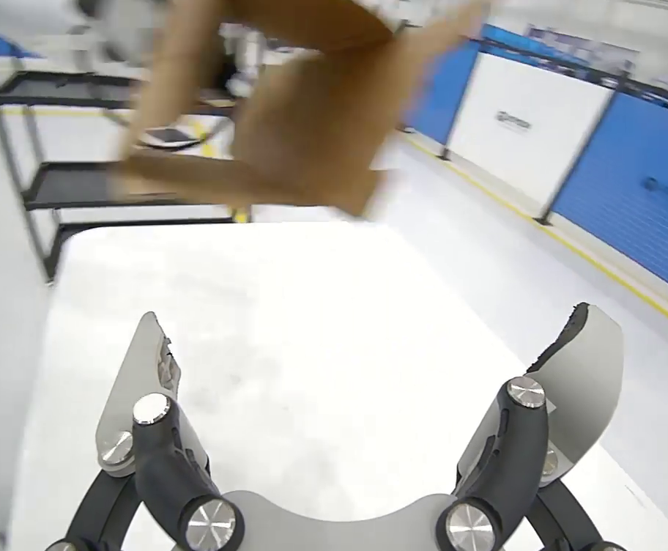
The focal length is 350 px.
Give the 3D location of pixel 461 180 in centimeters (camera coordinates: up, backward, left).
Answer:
(87.7, -332.3, -116.2)

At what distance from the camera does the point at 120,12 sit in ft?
0.533

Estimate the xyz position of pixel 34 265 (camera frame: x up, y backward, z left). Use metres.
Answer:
(0.035, -1.424, 1.186)

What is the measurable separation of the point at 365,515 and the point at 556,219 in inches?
129.54

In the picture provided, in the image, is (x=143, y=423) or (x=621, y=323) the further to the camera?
(x=621, y=323)

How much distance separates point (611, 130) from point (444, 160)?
61.07 inches

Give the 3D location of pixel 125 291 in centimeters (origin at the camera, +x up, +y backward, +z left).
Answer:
(-2.4, -47.6, 27.7)

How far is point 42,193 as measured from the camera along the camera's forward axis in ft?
3.682

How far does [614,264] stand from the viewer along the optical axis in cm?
250.4

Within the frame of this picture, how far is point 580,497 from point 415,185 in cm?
284.6

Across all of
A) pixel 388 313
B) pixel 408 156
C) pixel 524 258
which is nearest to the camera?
pixel 388 313

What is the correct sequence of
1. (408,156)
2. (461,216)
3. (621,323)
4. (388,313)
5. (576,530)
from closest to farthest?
(576,530)
(388,313)
(621,323)
(461,216)
(408,156)

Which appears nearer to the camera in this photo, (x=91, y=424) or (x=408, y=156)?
(x=91, y=424)

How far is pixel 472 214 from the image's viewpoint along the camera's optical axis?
8.993 ft

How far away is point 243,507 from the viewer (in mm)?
61

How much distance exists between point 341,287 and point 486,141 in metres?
3.489

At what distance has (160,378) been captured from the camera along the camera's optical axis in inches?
3.85

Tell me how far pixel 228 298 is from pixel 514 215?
294.1 centimetres

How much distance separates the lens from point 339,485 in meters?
0.324

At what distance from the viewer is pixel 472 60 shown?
3411mm

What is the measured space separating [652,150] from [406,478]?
301.0cm

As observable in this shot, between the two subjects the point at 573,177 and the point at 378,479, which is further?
the point at 573,177

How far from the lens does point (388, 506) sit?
315mm
